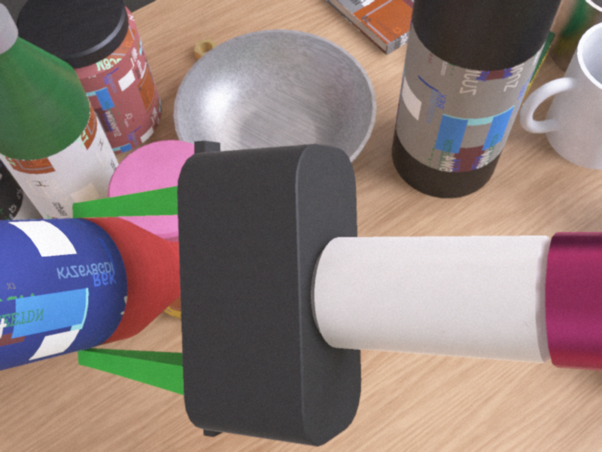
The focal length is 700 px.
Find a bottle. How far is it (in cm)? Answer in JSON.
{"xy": [79, 285], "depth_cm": 28.2}
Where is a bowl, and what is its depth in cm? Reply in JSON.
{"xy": [277, 94], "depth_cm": 62.0}
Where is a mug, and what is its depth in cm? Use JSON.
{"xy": [573, 105], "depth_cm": 54.1}
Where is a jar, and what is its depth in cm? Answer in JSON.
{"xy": [100, 62], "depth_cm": 50.9}
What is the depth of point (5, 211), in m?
0.514
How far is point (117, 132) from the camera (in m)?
0.569
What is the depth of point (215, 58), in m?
0.598
